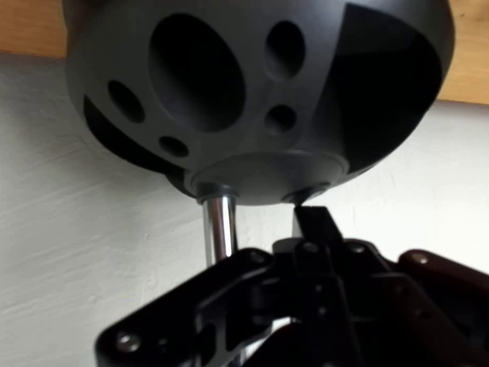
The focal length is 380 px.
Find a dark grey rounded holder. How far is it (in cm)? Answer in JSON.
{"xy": [251, 96], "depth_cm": 11.8}
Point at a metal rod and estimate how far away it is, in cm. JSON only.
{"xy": [221, 205], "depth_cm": 15.7}
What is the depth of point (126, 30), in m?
0.115
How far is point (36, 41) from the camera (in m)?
0.197
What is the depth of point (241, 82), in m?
0.119
